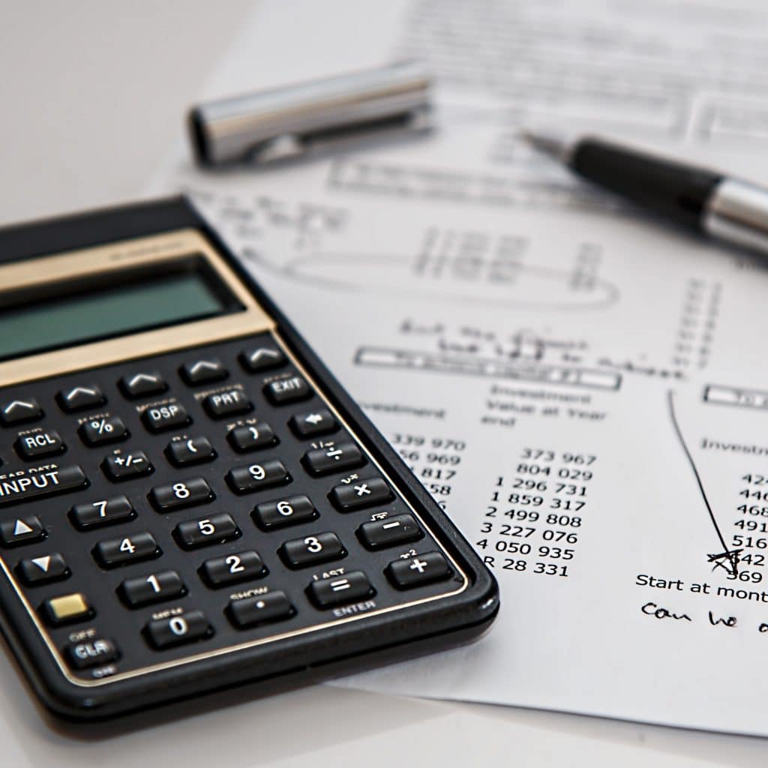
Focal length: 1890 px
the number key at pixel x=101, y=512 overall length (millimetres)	11
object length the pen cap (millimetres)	56
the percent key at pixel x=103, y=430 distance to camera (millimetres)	323
